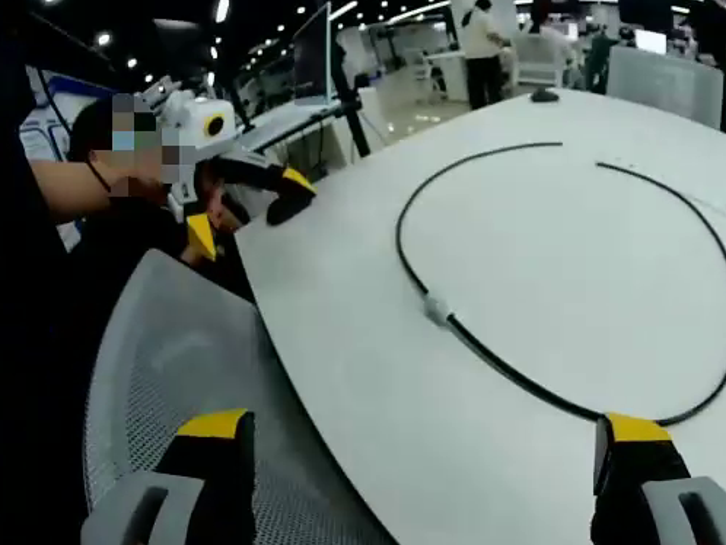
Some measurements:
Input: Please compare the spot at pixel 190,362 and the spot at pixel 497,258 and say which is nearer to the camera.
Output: spot at pixel 190,362
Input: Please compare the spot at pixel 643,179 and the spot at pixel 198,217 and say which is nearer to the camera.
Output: spot at pixel 198,217
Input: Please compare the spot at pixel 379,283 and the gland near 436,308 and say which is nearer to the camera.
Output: gland near 436,308
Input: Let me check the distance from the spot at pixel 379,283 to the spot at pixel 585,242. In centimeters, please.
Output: 24.1
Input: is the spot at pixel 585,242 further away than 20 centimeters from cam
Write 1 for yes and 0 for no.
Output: 1
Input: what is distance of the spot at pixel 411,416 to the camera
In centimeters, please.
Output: 21.8
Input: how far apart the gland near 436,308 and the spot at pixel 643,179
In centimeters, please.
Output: 40.8
